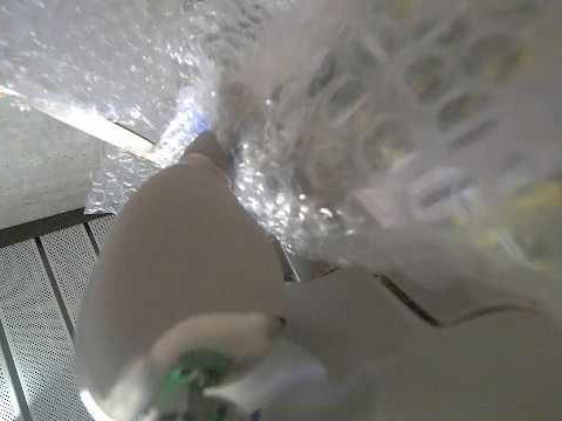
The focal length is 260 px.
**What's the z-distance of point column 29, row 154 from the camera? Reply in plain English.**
Point column 29, row 154 sits about 82.7 cm away.

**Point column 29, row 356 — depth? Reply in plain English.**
89.4 cm.

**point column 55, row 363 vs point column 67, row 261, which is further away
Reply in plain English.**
Point column 67, row 261, I'd say.

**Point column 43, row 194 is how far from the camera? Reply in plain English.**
Its depth is about 100.4 cm.

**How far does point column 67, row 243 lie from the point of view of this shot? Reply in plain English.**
The depth is 112.0 cm.

